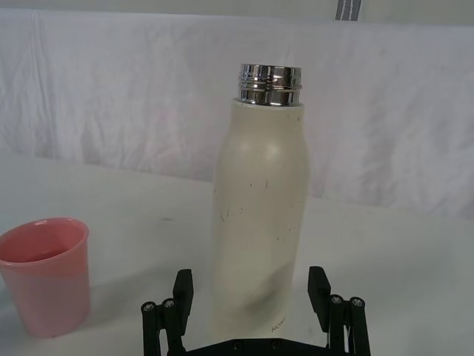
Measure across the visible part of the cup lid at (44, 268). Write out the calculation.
True size ~ 10.0 cm
Edges: (43, 220), (46, 338)
Size in the image = sqrt((46 - 43)**2 + (338 - 220)**2) = 118 px
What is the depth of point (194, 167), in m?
0.653
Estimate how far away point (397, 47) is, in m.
0.495
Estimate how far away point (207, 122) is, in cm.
60.9
